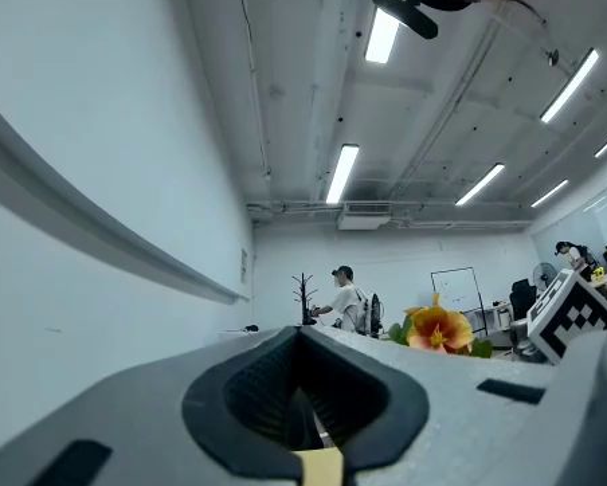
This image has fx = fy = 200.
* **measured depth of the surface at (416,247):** 4.4 m.
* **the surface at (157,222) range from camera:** 1.0 m.
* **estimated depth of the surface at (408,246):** 4.4 m.
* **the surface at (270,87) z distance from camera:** 1.8 m.
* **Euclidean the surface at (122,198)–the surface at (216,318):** 2.0 m.
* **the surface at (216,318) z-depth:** 2.3 m.
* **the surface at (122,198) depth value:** 0.7 m.
